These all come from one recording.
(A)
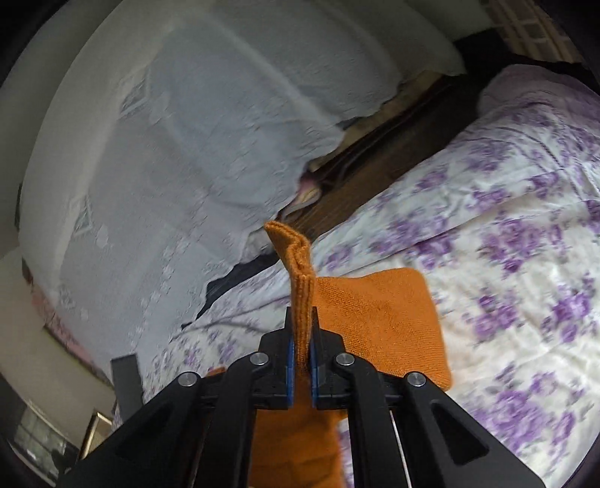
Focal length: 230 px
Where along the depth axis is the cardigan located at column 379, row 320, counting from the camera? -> 139 mm
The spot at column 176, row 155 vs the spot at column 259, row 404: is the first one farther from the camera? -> Yes
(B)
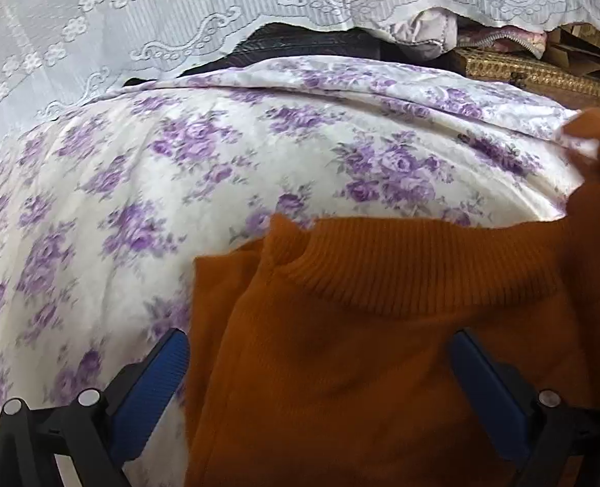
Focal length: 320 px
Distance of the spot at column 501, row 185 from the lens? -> 175 mm
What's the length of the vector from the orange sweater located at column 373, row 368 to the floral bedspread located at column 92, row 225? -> 200 mm
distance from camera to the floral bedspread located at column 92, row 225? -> 188 mm
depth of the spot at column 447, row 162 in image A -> 243 mm
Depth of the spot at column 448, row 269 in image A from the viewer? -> 180 mm
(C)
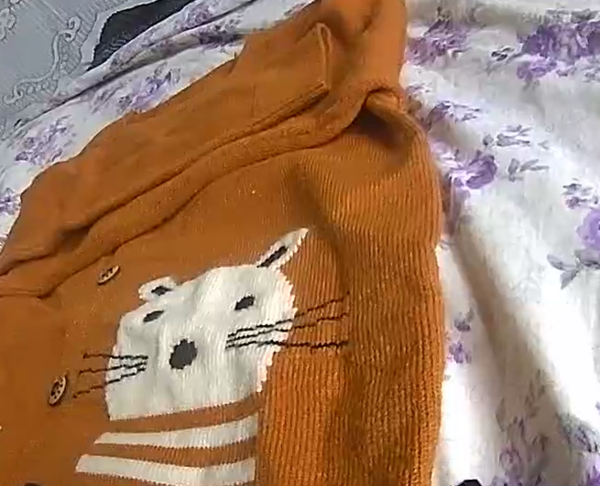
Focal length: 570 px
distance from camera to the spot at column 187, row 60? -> 429 mm
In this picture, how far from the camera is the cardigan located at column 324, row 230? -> 175 mm
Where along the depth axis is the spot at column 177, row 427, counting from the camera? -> 145 mm
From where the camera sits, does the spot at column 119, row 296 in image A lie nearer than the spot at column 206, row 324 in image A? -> No
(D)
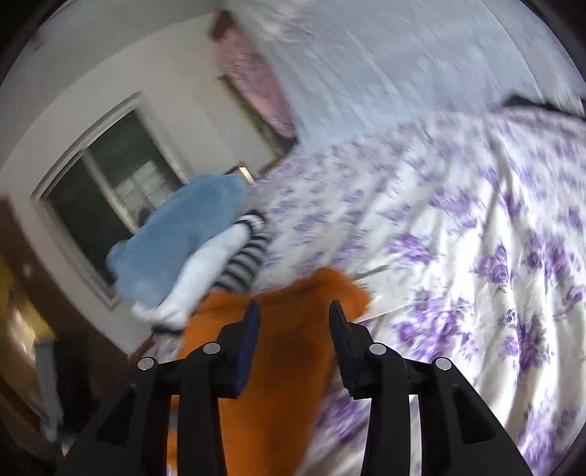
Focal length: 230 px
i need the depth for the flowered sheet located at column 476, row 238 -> 183 mm
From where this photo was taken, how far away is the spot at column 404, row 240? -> 234 mm
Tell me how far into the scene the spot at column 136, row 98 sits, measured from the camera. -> 1047 mm
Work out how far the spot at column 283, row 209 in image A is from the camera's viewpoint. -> 524 mm
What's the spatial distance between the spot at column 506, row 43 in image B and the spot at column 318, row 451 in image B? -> 493 mm
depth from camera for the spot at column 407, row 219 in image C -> 156 mm
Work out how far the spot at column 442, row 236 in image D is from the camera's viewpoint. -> 209 mm
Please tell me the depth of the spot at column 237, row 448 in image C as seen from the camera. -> 131 mm
